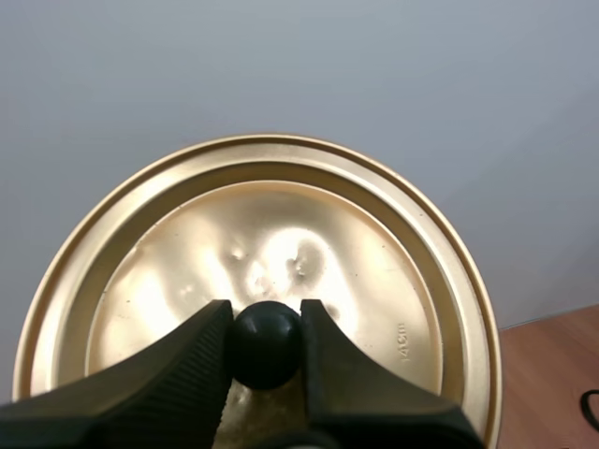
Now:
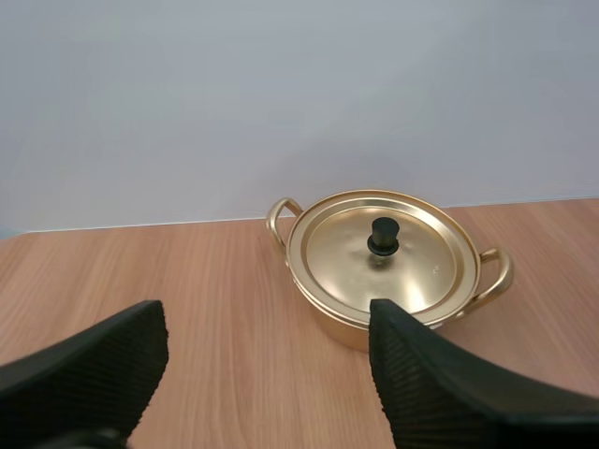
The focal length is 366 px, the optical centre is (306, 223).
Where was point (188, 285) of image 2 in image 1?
out of view
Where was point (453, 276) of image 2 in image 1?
out of view
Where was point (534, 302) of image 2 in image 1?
out of view
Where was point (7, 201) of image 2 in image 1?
out of view
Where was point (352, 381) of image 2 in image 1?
out of view
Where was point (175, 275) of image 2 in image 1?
out of view
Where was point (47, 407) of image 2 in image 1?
on the gripper
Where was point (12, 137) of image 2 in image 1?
out of view
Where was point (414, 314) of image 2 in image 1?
out of view
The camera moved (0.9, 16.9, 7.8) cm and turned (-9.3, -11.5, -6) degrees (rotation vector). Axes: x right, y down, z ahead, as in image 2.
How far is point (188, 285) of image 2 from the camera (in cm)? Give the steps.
In image 1: out of view, so can't triangulate
Estimated depth ≈ 39.4 cm
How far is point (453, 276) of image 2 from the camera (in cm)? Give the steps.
In image 1: out of view, so can't triangulate
Estimated depth ≈ 30.5 cm
